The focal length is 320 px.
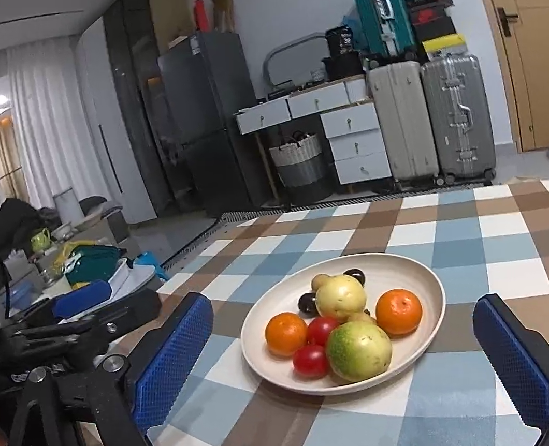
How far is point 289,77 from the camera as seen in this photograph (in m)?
2.286

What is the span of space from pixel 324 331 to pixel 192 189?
108.96 inches

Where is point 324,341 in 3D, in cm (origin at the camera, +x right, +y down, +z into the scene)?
(3.9, 10.0, 25.3)

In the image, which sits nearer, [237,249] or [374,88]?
[237,249]

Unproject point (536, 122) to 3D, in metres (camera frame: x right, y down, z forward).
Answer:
(1.775, -0.705, 1.561)

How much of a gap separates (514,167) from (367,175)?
3.108 ft

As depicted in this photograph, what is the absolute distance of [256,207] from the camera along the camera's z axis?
2409mm

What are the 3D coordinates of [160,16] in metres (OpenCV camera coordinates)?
(-1.104, -1.739, 2.225)

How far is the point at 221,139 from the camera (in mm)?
2266

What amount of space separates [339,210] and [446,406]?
457mm

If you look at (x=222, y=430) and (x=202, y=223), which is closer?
(x=222, y=430)

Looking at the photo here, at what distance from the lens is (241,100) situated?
2.350 m

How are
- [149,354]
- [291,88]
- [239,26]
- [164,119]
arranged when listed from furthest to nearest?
[164,119]
[239,26]
[291,88]
[149,354]

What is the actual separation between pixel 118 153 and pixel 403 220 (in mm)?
3335

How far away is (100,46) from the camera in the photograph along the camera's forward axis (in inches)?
103.77

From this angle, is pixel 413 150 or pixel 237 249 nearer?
pixel 237 249

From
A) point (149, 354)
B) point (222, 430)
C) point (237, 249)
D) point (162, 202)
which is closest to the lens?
point (149, 354)

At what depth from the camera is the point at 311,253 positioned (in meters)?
0.475

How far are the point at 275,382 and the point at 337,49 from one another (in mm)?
1897

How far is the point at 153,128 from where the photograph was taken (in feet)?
8.996

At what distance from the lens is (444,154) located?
1594 millimetres

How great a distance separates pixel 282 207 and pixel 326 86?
89.4cm

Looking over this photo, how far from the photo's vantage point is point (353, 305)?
268mm
